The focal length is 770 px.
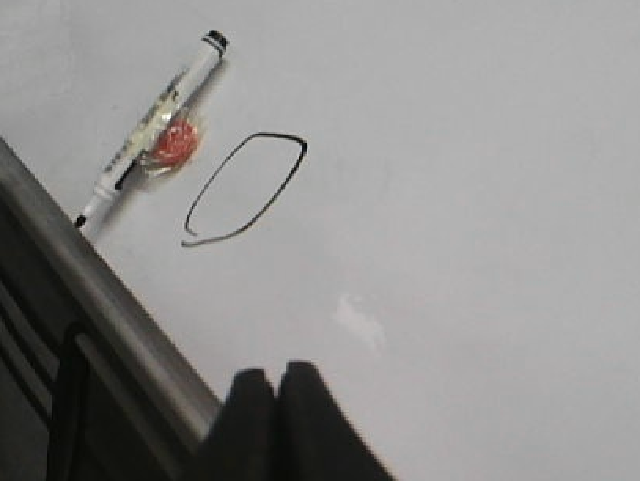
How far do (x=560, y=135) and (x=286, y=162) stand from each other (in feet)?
0.450

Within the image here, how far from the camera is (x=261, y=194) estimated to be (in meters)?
0.403

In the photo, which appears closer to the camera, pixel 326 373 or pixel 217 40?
pixel 326 373

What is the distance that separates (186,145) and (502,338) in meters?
0.214

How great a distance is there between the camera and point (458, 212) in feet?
1.139

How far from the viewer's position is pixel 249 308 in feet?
1.245

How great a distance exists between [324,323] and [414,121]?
0.107 m

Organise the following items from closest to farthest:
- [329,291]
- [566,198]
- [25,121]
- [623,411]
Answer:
[623,411], [566,198], [329,291], [25,121]

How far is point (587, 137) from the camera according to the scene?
0.334m

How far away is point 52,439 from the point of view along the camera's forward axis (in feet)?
2.051

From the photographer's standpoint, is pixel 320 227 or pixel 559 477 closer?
pixel 559 477

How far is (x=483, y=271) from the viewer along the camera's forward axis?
33.2cm

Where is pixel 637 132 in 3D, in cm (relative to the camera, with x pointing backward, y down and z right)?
(-32.5, -4.5, 13.0)

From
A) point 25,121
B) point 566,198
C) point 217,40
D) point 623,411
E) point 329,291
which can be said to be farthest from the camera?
point 25,121

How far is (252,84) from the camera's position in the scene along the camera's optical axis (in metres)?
0.437

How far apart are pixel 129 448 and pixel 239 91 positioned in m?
0.266

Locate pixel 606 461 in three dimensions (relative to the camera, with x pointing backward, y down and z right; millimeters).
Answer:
(-284, 78, 101)

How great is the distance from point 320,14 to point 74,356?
12.20 inches

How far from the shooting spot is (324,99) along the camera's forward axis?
40.8cm

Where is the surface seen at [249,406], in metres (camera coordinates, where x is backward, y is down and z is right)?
(-0.098, 0.021, -0.009)

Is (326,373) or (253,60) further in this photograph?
(253,60)

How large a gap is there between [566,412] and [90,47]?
1.282 ft

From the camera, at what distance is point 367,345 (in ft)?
1.127
